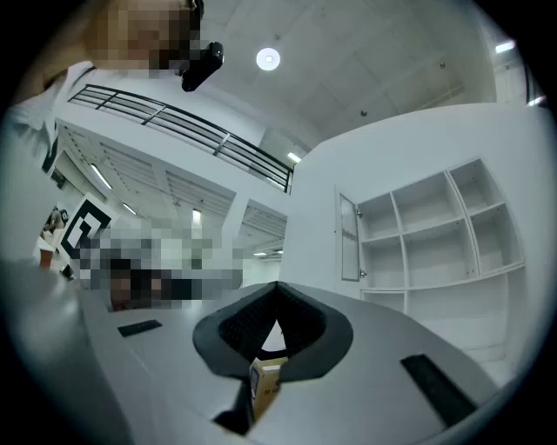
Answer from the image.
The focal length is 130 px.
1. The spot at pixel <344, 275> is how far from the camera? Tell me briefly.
Looking through the camera, the spot at pixel <344, 275> is about 630 millimetres away.
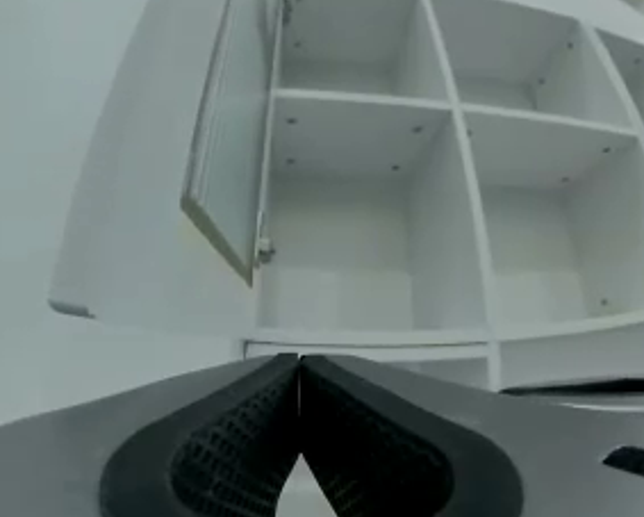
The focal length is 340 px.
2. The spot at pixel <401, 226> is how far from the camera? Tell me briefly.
Looking through the camera, the spot at pixel <401, 226> is about 654 millimetres away.
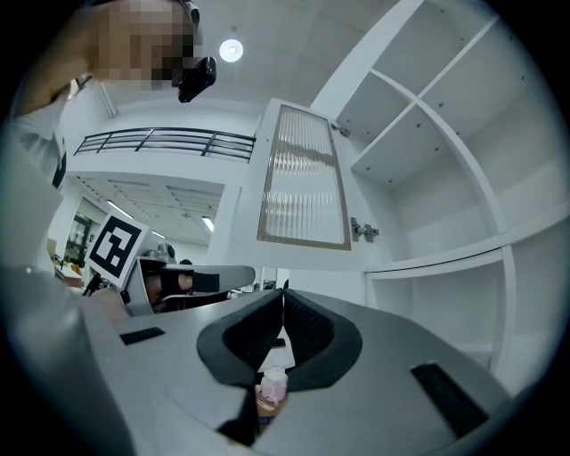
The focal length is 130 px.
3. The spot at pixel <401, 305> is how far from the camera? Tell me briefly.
Looking through the camera, the spot at pixel <401, 305> is about 268 millimetres away.
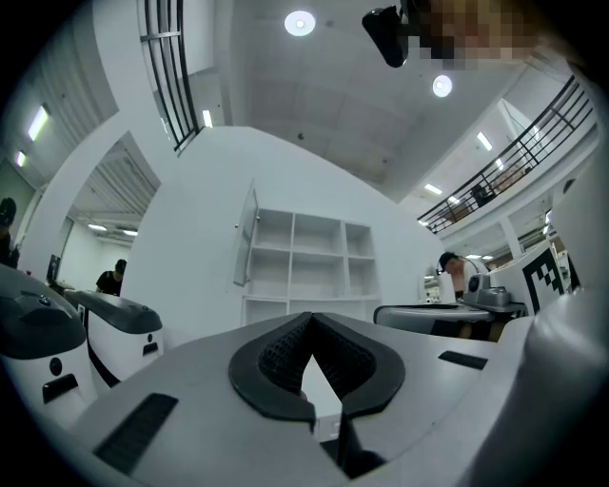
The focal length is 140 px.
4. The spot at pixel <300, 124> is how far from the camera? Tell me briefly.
Looking through the camera, the spot at pixel <300, 124> is about 3189 millimetres away.
